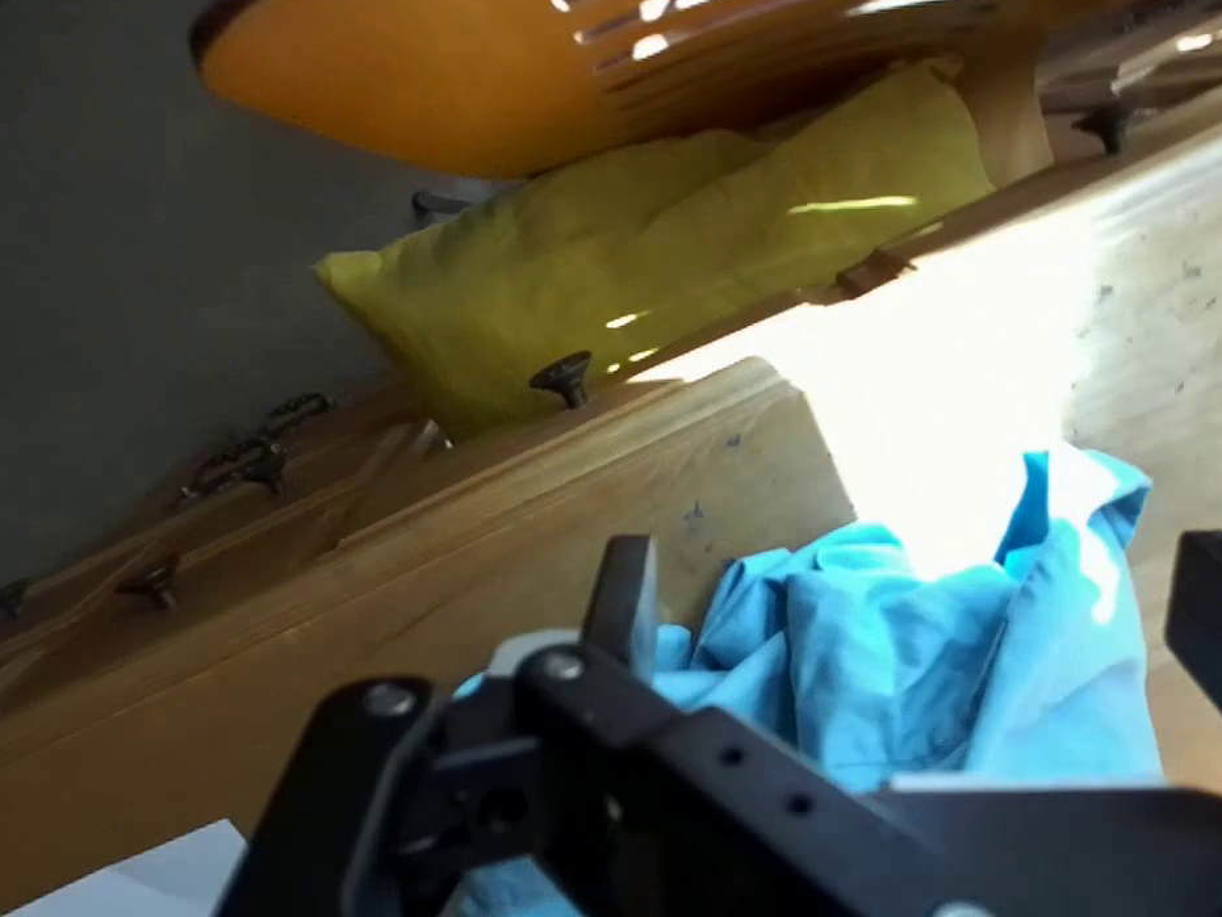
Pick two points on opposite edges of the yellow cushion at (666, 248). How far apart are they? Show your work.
Real size ≈ 38.2 cm
Opposite edges: (389, 353), (974, 134)
Size in the image = sqrt((974 - 389)^2 + (353 - 134)^2) = 625 px
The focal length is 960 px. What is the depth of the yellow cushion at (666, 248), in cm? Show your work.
Depth = focal length * real size / size in the image = 960 * 38.2 / 625 = 58.7 cm
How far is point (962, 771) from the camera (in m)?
0.293
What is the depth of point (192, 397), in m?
1.096
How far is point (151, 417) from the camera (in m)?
1.098
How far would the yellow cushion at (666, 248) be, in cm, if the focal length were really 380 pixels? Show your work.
Depth = focal length * real size / size in the image = 380 * 38.2 / 625 = 23.2 cm
